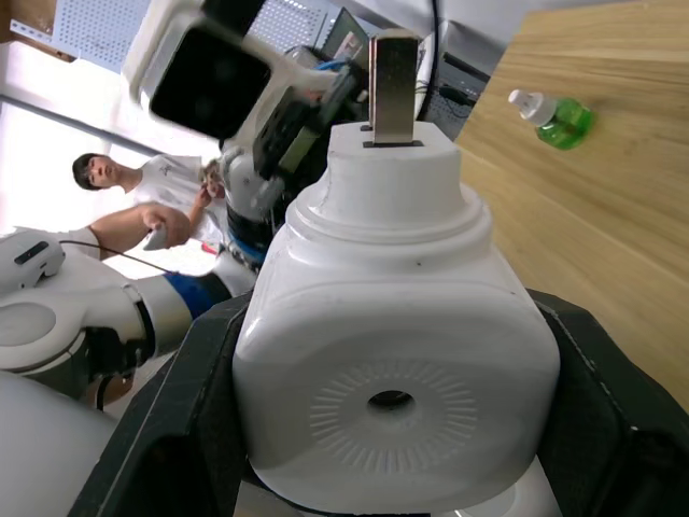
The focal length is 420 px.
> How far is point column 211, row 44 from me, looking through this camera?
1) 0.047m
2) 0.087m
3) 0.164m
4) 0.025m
3
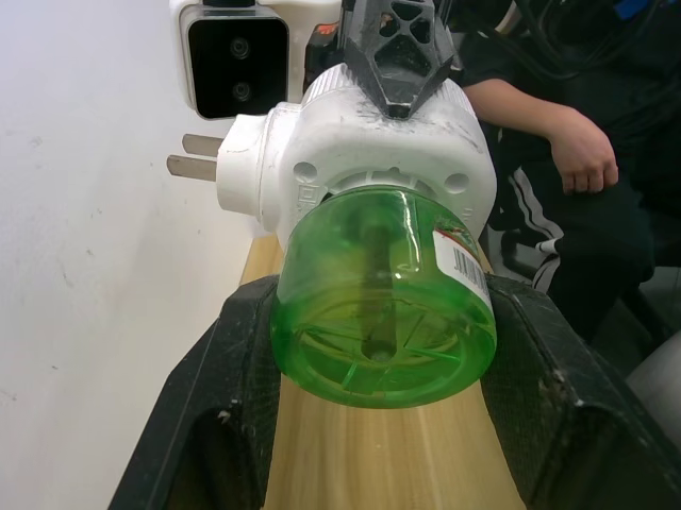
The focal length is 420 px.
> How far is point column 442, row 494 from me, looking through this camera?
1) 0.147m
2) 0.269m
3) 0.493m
2
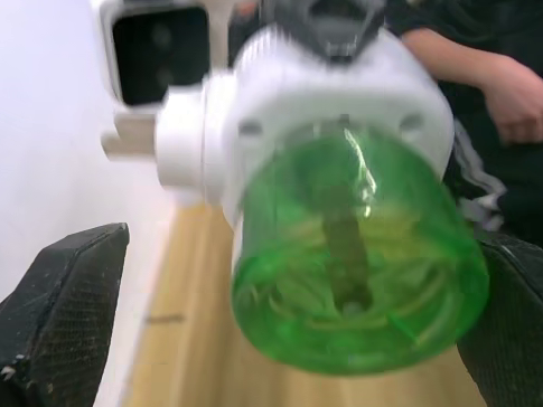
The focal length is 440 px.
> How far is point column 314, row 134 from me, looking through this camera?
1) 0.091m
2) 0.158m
1
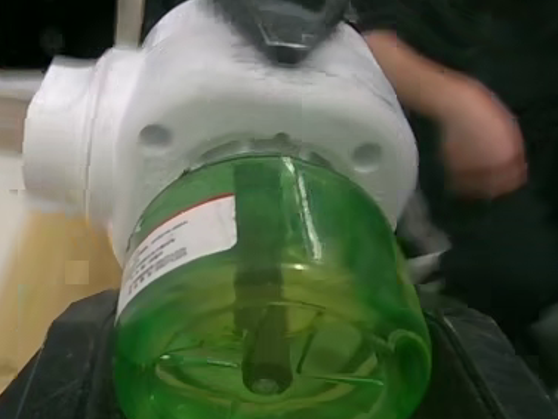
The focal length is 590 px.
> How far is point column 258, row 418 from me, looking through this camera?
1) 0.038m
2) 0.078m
2
